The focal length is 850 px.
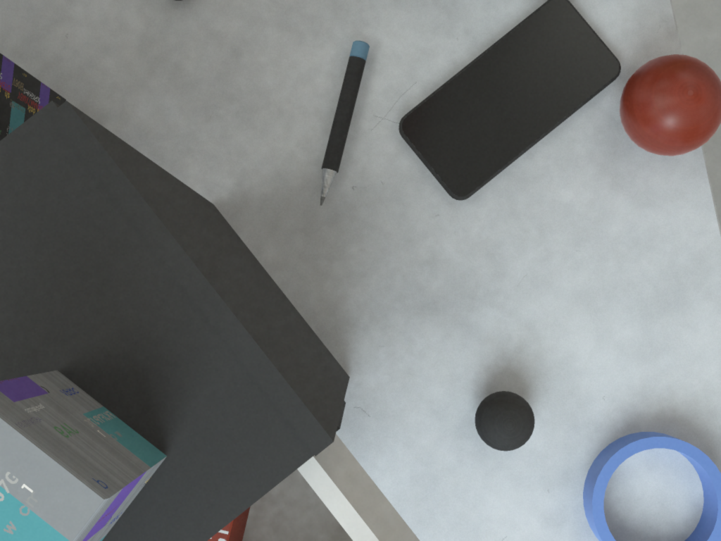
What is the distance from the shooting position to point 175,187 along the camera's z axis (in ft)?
1.439

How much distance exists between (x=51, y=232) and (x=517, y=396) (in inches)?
13.89

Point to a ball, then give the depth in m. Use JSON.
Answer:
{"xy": [672, 105], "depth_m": 0.537}

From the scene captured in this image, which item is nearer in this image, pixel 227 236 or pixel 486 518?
pixel 227 236

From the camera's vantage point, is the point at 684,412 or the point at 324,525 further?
the point at 684,412

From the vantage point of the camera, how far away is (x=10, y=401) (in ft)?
0.805

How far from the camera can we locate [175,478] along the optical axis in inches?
11.79

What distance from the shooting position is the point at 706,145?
1.468m

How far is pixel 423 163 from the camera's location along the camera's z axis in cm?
59.8

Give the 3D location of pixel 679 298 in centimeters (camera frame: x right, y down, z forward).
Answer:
(22.3, 2.0, 59.5)

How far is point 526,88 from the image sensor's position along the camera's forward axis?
0.595 metres

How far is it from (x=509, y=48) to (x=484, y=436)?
269 millimetres

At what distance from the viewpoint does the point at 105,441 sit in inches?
10.62

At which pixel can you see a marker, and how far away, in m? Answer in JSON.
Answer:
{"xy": [343, 115], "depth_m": 0.591}

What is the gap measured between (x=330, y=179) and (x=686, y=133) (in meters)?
0.236

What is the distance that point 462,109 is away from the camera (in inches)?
23.41

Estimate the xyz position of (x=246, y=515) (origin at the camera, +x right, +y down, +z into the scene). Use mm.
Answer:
(-57, 122, 424)

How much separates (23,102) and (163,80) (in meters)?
0.105

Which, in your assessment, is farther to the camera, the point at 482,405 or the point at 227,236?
the point at 482,405
